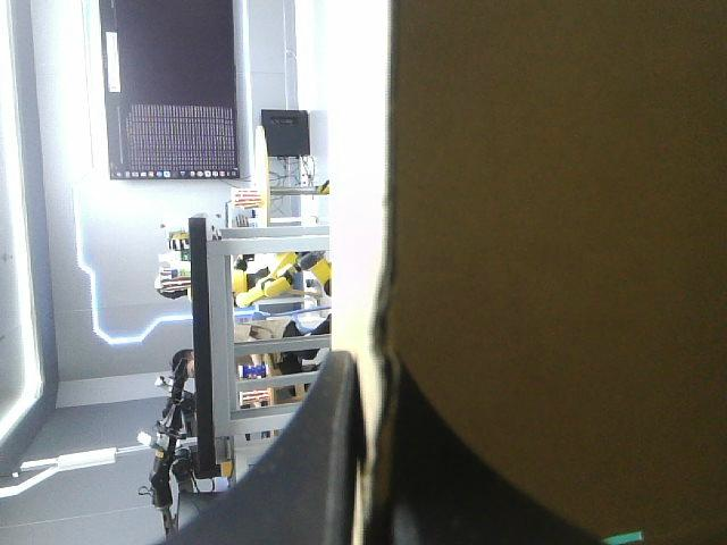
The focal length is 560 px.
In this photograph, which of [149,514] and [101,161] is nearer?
[149,514]

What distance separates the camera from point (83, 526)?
3.80 meters

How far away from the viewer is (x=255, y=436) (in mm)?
2046

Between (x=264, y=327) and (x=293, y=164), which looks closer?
(x=264, y=327)

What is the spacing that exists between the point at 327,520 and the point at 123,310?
6.04 m

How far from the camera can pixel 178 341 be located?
5.75 m

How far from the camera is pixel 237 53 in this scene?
563.1 cm

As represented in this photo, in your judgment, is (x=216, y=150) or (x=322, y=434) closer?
(x=322, y=434)

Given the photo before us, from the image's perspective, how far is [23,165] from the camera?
4973mm

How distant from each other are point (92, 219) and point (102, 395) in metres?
1.73

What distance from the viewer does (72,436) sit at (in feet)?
16.16

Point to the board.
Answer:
[568, 227]

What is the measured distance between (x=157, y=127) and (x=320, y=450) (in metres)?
5.87

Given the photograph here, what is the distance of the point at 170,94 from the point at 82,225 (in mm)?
1516

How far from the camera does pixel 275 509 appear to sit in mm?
65

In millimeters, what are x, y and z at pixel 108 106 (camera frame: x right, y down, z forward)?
(-2370, -1313, 5361)

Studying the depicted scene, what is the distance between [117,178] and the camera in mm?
5452

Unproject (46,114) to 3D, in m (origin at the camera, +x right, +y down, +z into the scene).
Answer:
(-2.909, -1.216, 5.277)
